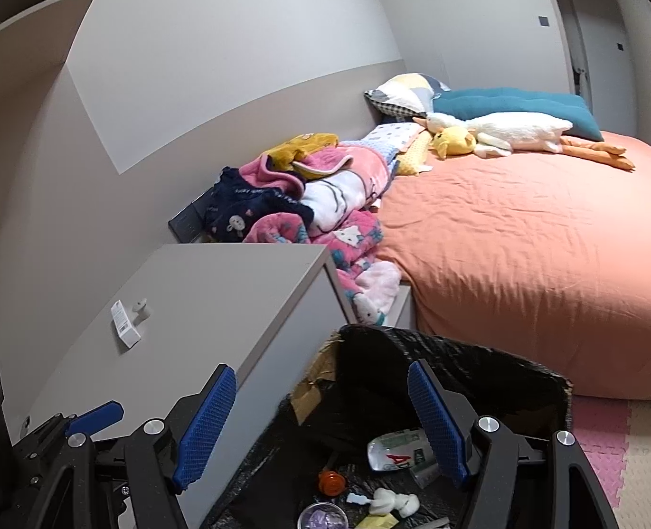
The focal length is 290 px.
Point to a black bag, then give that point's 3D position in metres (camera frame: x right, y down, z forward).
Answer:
(463, 353), at (0.158, 0.098, 0.295)

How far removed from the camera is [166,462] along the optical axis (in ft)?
0.186

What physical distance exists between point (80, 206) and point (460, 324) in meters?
0.951

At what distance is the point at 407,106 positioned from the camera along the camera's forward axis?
144.6cm

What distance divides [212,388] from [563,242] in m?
0.858

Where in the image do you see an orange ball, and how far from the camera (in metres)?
(332,483), 0.358 metres

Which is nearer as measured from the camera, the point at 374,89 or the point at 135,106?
the point at 135,106

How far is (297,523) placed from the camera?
31.3cm

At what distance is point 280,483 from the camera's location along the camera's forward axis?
0.986 ft

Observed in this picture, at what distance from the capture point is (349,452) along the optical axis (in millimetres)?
398

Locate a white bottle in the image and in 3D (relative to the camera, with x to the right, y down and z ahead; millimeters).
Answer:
[391, 450], at (103, 280, 371)

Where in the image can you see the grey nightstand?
(208,305)

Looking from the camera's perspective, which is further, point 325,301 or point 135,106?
point 135,106

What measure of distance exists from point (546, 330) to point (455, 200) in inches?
20.05

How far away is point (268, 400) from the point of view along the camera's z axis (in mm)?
304

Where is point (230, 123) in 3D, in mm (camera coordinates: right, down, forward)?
(-285, -437, 785)

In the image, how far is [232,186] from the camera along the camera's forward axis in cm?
67.5

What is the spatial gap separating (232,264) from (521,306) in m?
0.634

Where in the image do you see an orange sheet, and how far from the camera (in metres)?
(534,259), 0.599 metres

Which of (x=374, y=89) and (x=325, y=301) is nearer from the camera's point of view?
(x=325, y=301)

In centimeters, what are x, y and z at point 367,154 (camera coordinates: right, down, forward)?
(13.8, -37.0, 91.9)

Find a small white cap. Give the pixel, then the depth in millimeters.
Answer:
(140,307), 394 millimeters

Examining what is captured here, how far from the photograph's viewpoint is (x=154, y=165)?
1.986 feet
